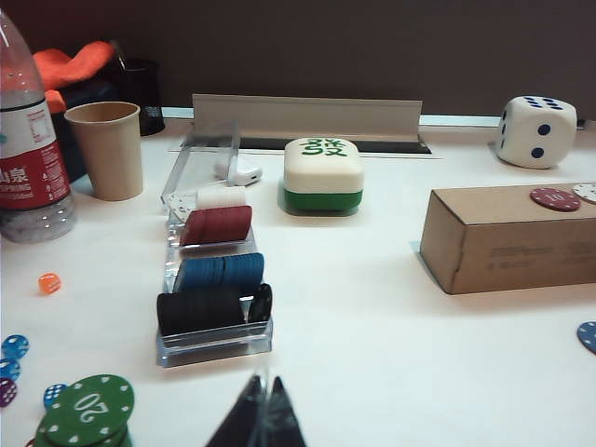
Estimate the distance between the camera and point [528, 81].
27.4in.

What depth does the camera see point [571, 260] at?
13.9in.

When you look at this photo, can you tell me which of the two, point [140, 85] or point [130, 286], is positioned farther away from the camera that took it?
Point [140, 85].

What's the depth of point [60, 300] in this frame?
13.2in.

Point [526, 69] — depth?
26.9in.

Based on this photo, what's the distance between point [528, 81] and point [60, 300]?
28.6in.

Please report the distance between the lens and point [497, 228].
12.8in.

